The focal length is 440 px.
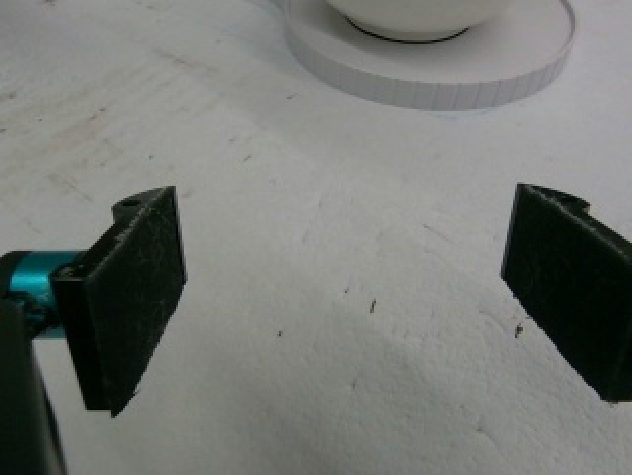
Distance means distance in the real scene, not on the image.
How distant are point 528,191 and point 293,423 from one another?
0.089 meters

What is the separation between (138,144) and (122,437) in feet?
0.431

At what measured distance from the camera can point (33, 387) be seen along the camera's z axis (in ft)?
0.172

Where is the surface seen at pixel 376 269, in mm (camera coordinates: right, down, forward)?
(22, 12, 160)

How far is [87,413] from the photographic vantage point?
0.129 m

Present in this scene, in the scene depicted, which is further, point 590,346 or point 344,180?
point 344,180

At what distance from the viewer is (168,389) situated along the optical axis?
13.4 cm

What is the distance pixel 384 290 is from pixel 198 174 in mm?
95

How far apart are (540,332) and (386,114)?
123 mm

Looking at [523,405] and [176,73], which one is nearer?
[523,405]

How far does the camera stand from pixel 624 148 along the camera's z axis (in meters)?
0.200

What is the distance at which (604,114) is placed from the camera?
215 millimetres

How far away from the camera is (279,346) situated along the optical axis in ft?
0.466

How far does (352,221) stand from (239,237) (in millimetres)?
45

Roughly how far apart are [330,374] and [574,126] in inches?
6.65

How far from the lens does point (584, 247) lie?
0.275 ft

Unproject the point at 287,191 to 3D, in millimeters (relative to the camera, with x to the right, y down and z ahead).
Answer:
(-12, -20, 185)

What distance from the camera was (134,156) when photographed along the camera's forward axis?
0.199 m

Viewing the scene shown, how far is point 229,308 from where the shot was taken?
0.151m

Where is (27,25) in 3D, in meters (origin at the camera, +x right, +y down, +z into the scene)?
(-0.187, -0.137, 0.277)

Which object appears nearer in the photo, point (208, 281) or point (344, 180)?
point (208, 281)

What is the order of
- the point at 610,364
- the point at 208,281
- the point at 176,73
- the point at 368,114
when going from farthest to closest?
the point at 176,73 > the point at 368,114 > the point at 208,281 > the point at 610,364

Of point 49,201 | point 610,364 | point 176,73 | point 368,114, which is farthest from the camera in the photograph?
point 176,73
